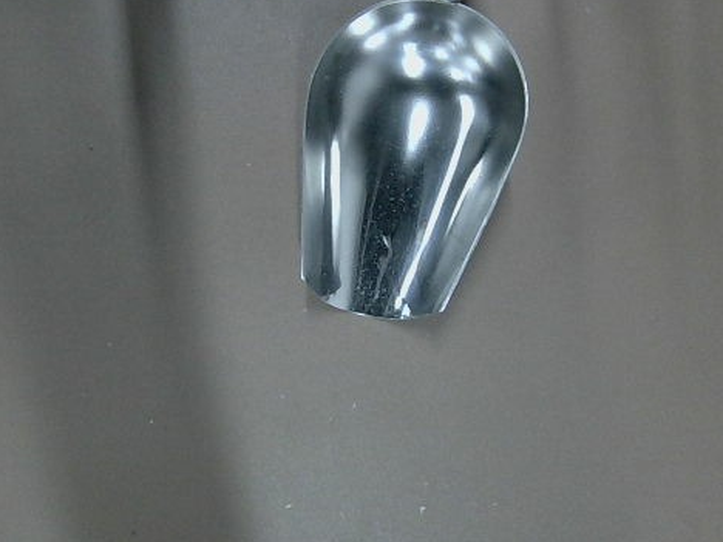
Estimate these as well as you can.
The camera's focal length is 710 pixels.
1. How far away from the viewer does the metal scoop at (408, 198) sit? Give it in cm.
approximately 33.4 centimetres
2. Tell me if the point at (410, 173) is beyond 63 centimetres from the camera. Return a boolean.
false
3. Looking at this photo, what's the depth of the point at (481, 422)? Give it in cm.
approximately 36.5 centimetres
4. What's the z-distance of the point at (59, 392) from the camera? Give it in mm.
approximately 347 millimetres
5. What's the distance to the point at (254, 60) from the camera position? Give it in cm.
approximately 34.7 centimetres
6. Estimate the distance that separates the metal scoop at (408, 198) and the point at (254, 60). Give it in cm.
approximately 10.2 centimetres
